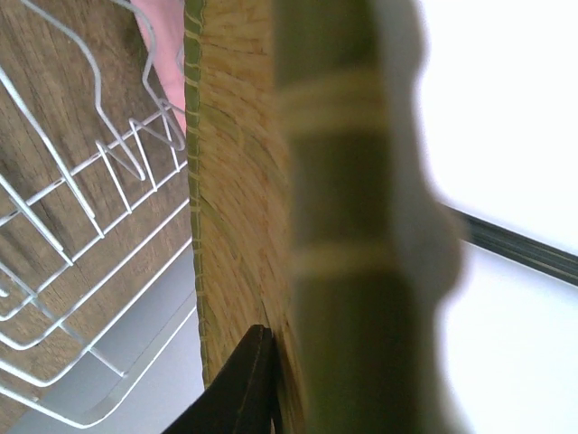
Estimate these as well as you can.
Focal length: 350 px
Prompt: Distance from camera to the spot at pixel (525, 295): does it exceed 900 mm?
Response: No

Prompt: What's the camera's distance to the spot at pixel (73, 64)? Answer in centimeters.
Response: 22.7

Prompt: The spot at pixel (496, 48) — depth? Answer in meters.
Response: 0.399

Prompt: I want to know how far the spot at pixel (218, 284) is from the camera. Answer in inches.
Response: 5.8

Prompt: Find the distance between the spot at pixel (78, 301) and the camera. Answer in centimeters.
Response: 31.0

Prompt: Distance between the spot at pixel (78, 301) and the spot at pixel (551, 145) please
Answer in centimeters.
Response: 55.5

